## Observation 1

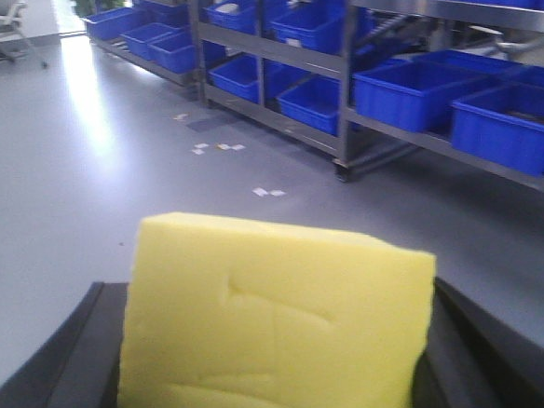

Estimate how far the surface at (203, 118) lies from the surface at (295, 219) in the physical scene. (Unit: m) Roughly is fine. 1.3 m
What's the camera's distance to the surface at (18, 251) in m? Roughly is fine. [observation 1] 1.8 m
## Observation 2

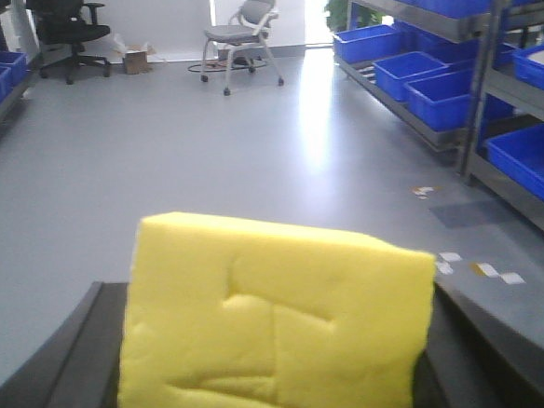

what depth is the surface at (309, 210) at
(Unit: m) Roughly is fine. 2.1 m
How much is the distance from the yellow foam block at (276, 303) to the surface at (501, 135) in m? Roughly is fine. 2.3 m
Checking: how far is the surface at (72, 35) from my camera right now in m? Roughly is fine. 3.8 m
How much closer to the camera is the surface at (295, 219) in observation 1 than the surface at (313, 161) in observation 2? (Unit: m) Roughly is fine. 0.5 m
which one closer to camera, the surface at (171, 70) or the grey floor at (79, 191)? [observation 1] The grey floor at (79, 191)
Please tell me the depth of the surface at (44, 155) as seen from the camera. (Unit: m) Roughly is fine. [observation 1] 2.6 m
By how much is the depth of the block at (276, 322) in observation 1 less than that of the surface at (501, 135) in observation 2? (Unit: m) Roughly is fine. 2.1 m
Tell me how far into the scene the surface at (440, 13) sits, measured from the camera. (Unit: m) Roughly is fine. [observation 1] 1.6 m
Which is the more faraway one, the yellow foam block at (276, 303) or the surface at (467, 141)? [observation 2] The surface at (467, 141)
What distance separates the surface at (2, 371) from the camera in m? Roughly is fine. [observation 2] 1.4 m
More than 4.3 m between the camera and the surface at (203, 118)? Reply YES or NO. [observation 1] NO
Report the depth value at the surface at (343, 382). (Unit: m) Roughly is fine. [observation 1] 0.1 m
